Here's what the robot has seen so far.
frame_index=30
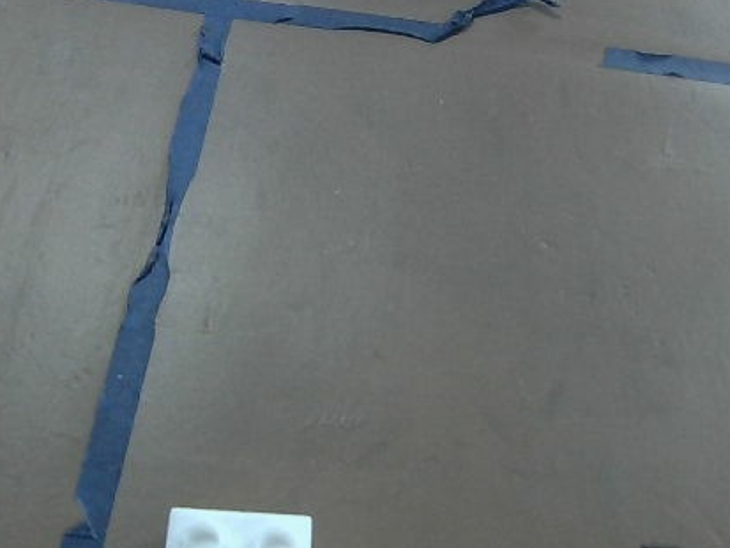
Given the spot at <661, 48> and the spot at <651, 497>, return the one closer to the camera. The spot at <651, 497>.
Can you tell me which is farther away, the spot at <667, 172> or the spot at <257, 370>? The spot at <667, 172>.
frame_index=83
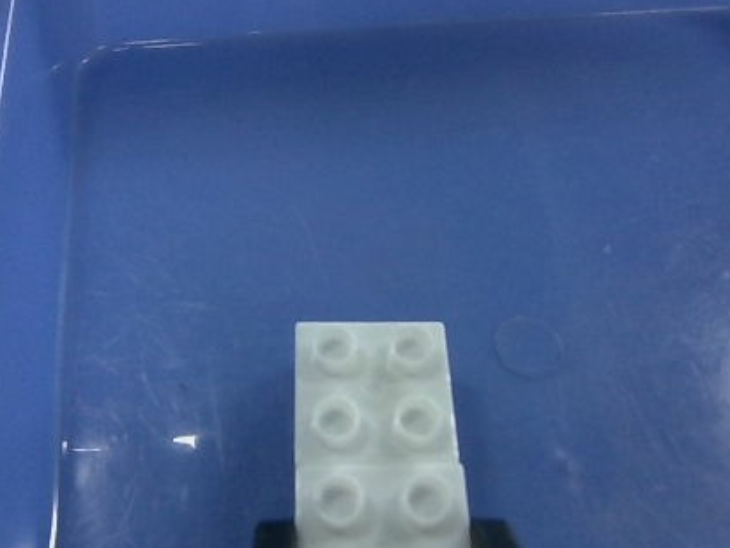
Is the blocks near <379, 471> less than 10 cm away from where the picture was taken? No.
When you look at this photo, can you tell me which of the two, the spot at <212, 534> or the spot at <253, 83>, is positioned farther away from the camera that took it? The spot at <253, 83>.
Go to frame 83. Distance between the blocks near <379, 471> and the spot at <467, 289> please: 6.4 cm.
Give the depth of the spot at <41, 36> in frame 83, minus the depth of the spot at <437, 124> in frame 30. -4.6 cm.
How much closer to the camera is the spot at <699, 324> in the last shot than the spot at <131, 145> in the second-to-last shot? 4.9 cm.
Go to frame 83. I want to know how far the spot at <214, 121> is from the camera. 23.1 cm.
